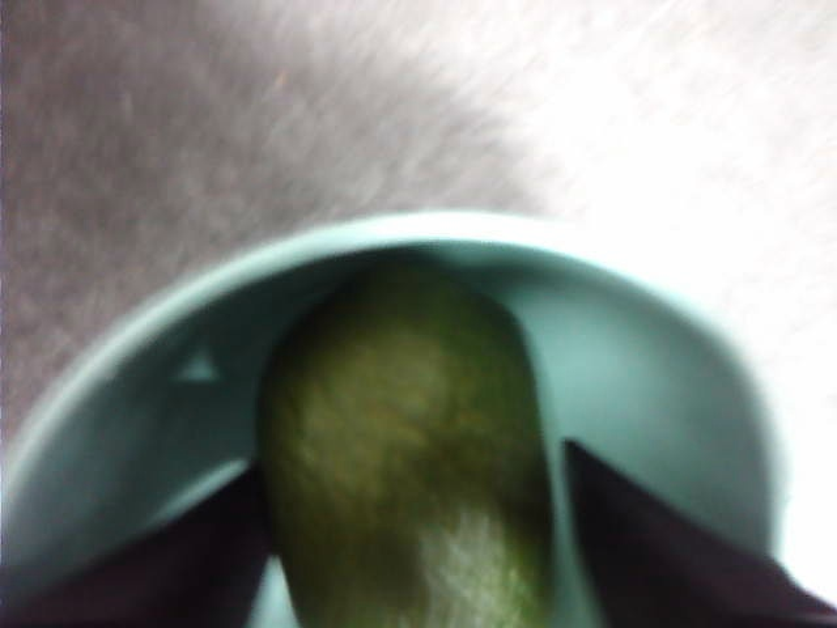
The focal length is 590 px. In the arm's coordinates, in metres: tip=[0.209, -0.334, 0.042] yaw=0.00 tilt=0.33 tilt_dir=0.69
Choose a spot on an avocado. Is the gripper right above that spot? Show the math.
Avocado: at (404, 445)
Going straight down, the gripper lands at: (433, 457)
Error right in the image ≈ -0.012 m
Error up in the image ≈ 0.015 m
Image right, in the arm's axes = (cos(yaw), sin(yaw)) = (cos(0.00), sin(0.00)) = (1.000, 0.000)
Image up, in the arm's axes = (-sin(yaw), cos(yaw)) = (0.000, 1.000)
Move = error right × image right + error up × image up = -0.012 × (1.000, 0.000) + 0.015 × (0.000, 1.000) = (-0.012, 0.015) m
Target = tip + move = (0.209, -0.334) + (-0.012, 0.015) = (0.197, -0.319) m
Distance to move = √((-0.012)² + 0.015²) = 0.019 m
Lined up (within 0.02 m)? 0.019 < 0.02, so yes
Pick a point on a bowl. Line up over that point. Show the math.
Bowl: at (654, 353)
Going straight down, the gripper lands at: (433, 457)
Error right in the image ≈ 0.067 m
Error up in the image ≈ 0.014 m
Image right, in the arm's axes = (cos(yaw), sin(yaw)) = (cos(0.00), sin(0.00)) = (1.000, 0.000)
Image up, in the arm's axes = (-sin(yaw), cos(yaw)) = (0.000, 1.000)
Move = error right × image right + error up × image up = 0.067 × (1.000, 0.000) + 0.014 × (0.000, 1.000) = (0.067, 0.014) m
Target = tip + move = (0.209, -0.334) + (0.067, 0.014) = (0.276, -0.320) m
Distance to move = √(0.067² + 0.014²) = 0.068 m
Already lined up (within 0.02 m)? 0.068 ≥ 0.02, so no
